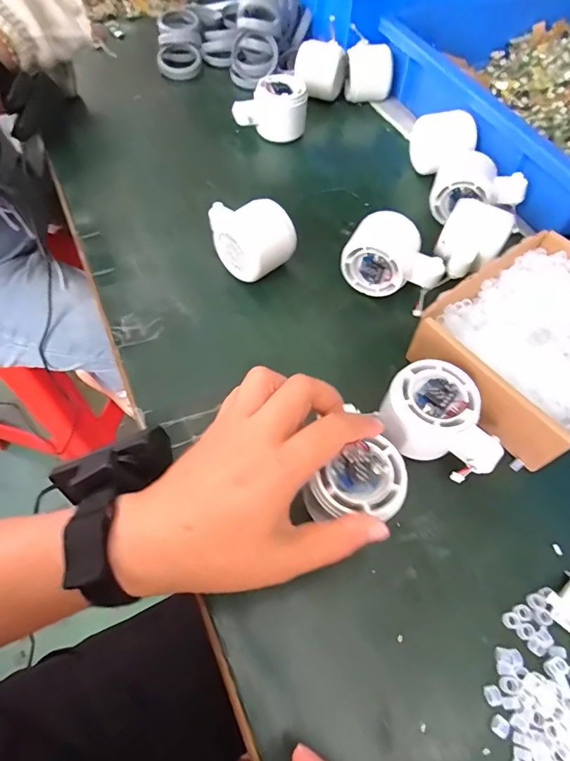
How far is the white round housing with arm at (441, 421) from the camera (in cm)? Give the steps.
Endpoints: (409, 364), (460, 483)
Actual size ≈ 9.0 cm
Size in the image = √((460 − 409)² + (483 − 364)²) = 129 px
Focal length ≈ 440 px
Depth = focal length × actual size ÷ size in the image = 440 × 9.0 ÷ 129 = 30.7 cm
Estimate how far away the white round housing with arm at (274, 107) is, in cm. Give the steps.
Endpoints: (231, 107), (306, 107)
Actual size ≈ 8.9 cm
Size in the image = 306 − 231 = 75 px
Depth = focal length × actual size ÷ size in the image = 440 × 8.9 ÷ 75 = 52.2 cm
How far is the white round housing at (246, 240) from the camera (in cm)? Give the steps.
Endpoints: (212, 239), (297, 239)
Actual size ≈ 7.8 cm
Size in the image = 297 − 212 = 85 px
Depth = focal length × actual size ÷ size in the image = 440 × 7.8 ÷ 85 = 40.4 cm
